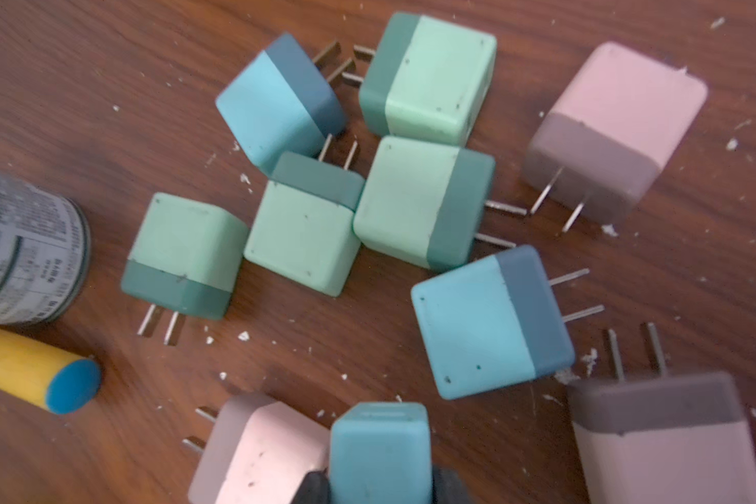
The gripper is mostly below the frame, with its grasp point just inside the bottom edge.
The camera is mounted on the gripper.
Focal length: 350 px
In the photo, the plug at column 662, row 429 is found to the right of the gripper.
